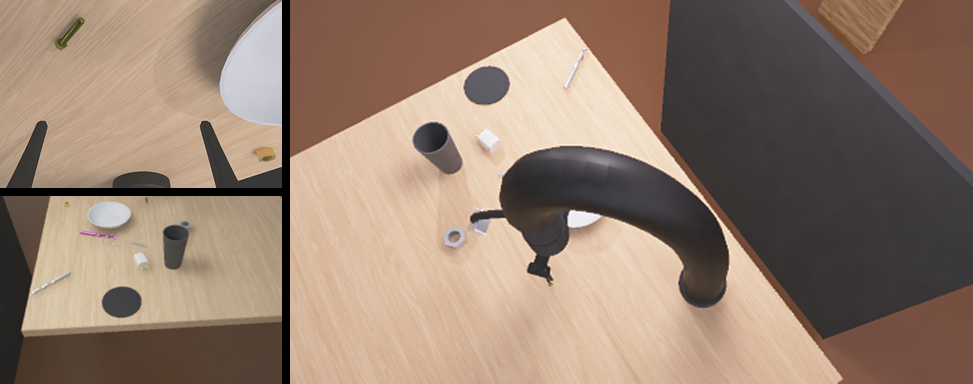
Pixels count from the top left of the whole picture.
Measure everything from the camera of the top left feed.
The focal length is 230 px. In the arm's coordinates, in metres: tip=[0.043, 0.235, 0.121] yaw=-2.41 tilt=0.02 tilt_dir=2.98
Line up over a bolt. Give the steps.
Bolt: at (69, 34)
Where the gripper would land: (122, 53)
Error right in the image ≈ -0.037 m
Error up in the image ≈ 0.023 m
Image right, in the arm's axes = (cos(yaw), sin(yaw)) = (cos(-2.41), sin(-2.41)) = (-0.744, -0.668)
Image up, in the arm's axes = (-sin(yaw), cos(yaw)) = (0.668, -0.744)
Move = error right × image right + error up × image up = -0.037 × (-0.744, -0.668) + 0.023 × (0.668, -0.744) = (0.043, 0.008) m
New position = tip + move = (0.043, 0.235) + (0.043, 0.008) = (0.086, 0.243) m
Distance to move = √(0.043² + 0.008²) = 0.044 m
Lined up before the move (within 0.02 m)? 0.044 ≥ 0.02, so no
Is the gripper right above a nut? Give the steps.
Nut: at (265, 154)
Where the gripper would land: (122, 53)
Error right in the image ≈ 0.173 m
Error up in the image ≈ -0.154 m
Image right, in the arm's axes = (cos(yaw), sin(yaw)) = (cos(-2.41), sin(-2.41)) = (-0.744, -0.668)
Image up, in the arm's axes = (-sin(yaw), cos(yaw)) = (0.668, -0.744)
Move = error right × image right + error up × image up = 0.173 × (-0.744, -0.668) + (-0.154) × (0.668, -0.744) = (-0.232, -0.001) m
New position = tip + move = (0.043, 0.235) + (-0.232, -0.001) = (-0.189, 0.234) m
Distance to move = √((-0.232)² + (-0.001)²) = 0.232 m
Lined up (within 0.02 m)? 0.232 ≥ 0.02, so no
